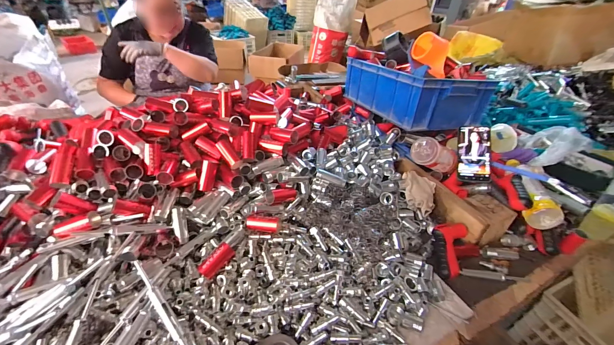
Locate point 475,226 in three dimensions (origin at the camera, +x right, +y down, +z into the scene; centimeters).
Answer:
(38.3, 12.4, 62.7)

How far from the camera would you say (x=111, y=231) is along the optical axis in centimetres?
49.3

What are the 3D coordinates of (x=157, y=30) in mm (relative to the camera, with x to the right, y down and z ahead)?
(-657, -624, 1216)

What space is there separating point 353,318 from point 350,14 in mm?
2731

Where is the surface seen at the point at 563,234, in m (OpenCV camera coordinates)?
(0.636, 0.153, 0.686)

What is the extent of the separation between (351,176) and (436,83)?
32.6 cm

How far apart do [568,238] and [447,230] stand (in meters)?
0.324

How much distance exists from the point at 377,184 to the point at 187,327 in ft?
1.618

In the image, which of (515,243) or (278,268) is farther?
(515,243)

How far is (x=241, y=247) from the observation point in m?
0.514

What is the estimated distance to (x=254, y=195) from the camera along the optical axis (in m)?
0.606

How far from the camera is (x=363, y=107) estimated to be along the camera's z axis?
0.968 m

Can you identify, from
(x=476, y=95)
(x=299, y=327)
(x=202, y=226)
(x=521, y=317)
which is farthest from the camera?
(x=521, y=317)

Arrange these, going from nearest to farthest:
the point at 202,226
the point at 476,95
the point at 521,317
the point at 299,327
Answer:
the point at 299,327
the point at 202,226
the point at 476,95
the point at 521,317

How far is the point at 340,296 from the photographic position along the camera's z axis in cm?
50.1

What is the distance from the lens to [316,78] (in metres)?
1.168

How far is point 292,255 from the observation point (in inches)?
20.42

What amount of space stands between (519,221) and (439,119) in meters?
0.322

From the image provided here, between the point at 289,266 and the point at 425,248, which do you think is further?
the point at 425,248

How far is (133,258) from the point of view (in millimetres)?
480

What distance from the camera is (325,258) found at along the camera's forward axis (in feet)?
1.742

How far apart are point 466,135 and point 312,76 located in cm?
68.5

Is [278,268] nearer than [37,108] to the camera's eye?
Yes
